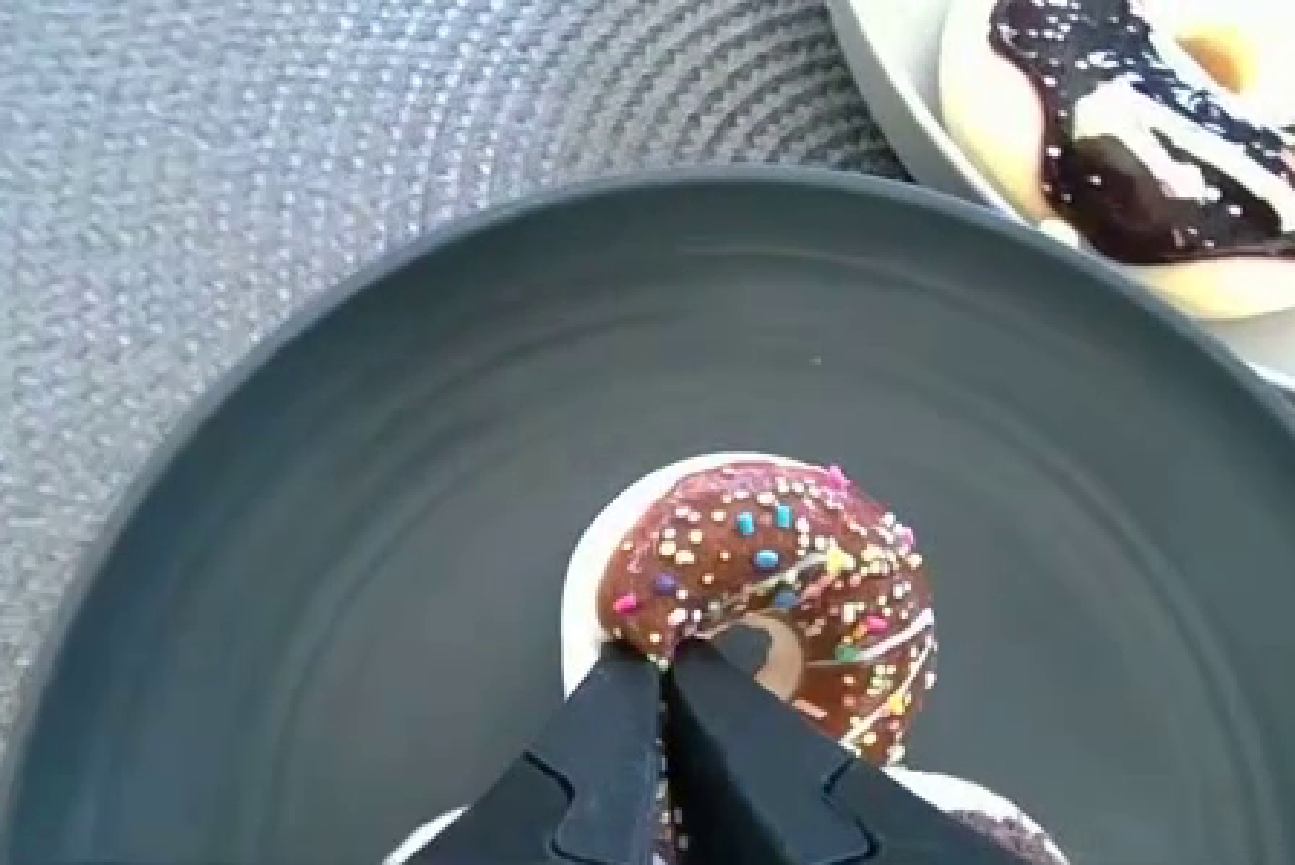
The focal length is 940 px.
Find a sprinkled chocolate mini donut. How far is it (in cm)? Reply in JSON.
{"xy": [755, 542], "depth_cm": 10.3}
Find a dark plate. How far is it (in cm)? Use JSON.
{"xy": [1198, 692], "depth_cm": 14.6}
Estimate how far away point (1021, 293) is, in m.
0.143
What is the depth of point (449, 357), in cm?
13.8
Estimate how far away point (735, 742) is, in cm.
7.8
